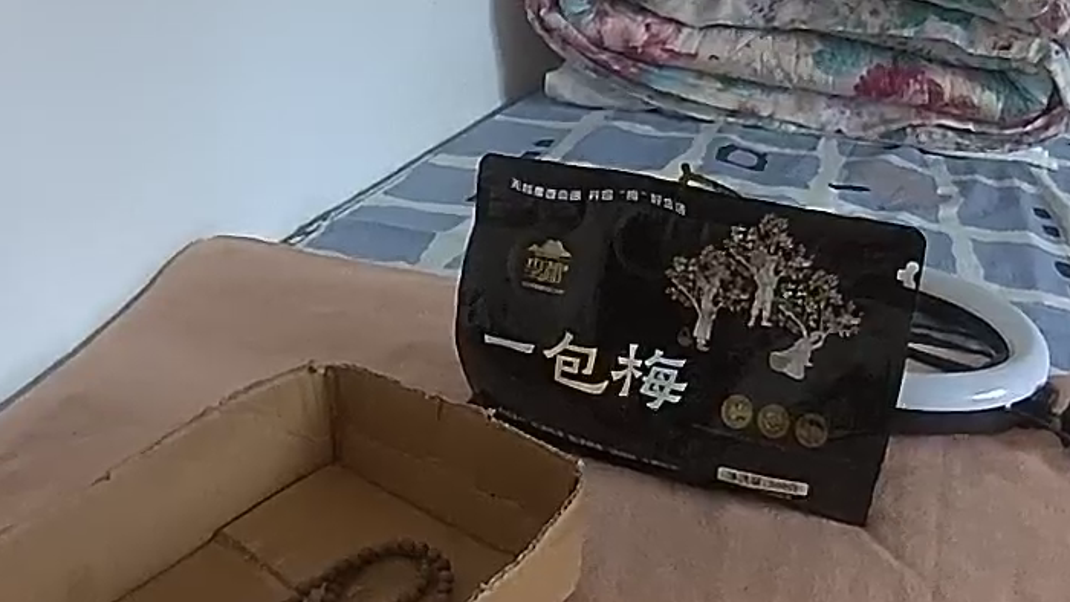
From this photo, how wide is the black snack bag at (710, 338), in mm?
145 millimetres
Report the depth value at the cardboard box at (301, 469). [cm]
47.6 centimetres
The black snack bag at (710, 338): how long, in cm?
23.3 centimetres
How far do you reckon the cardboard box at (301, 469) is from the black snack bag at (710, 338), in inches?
8.6 inches
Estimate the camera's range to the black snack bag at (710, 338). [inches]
18.2 inches
